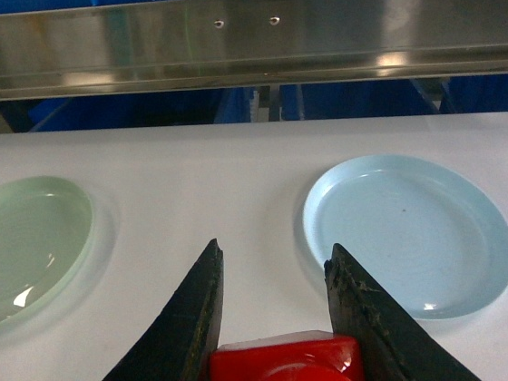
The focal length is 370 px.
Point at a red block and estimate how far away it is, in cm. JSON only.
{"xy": [284, 358], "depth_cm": 7.0}
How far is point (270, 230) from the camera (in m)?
0.377
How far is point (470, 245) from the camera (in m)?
0.339
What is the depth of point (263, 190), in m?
0.418
